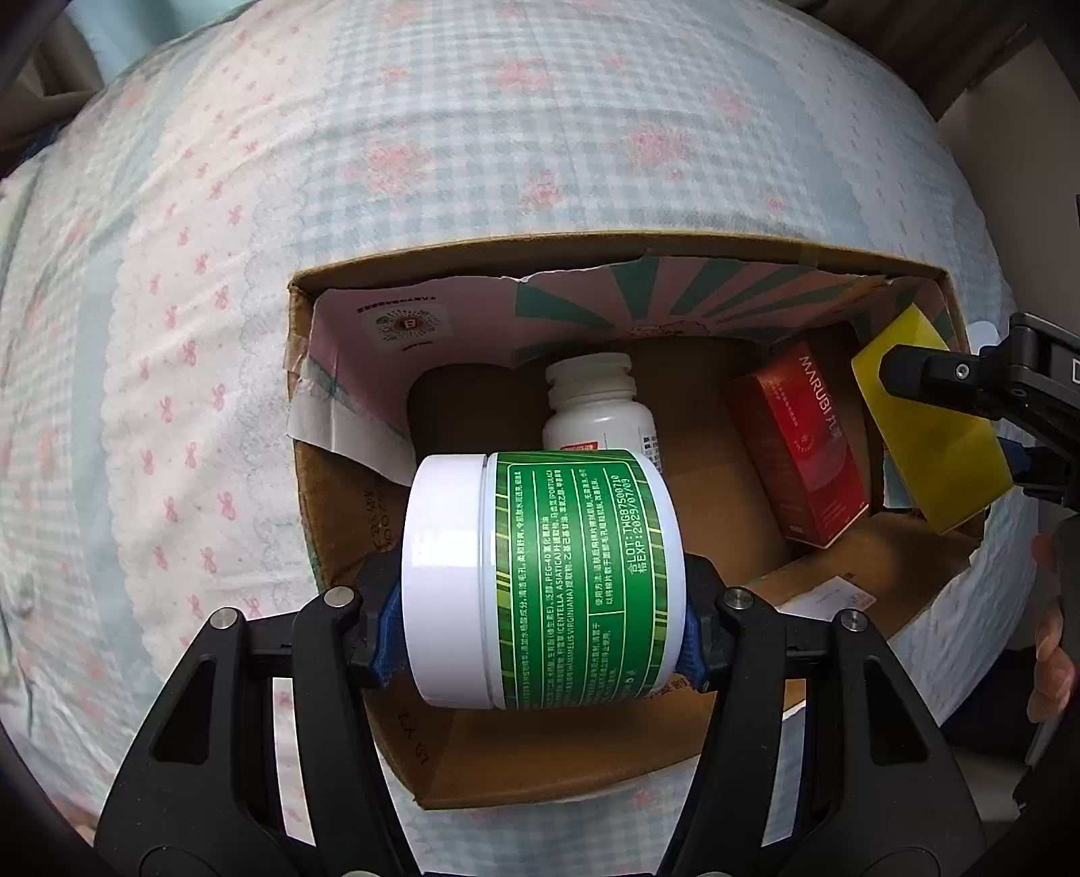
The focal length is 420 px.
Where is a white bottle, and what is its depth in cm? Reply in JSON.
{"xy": [595, 404], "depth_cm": 16.4}
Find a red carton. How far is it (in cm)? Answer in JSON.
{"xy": [797, 444], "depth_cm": 17.6}
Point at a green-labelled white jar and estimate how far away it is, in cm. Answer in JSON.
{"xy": [540, 579], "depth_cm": 7.7}
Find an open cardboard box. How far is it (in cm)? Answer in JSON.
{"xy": [606, 254], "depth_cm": 11.7}
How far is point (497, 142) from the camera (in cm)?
21.5
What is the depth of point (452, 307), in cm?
13.1
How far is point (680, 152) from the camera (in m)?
0.230
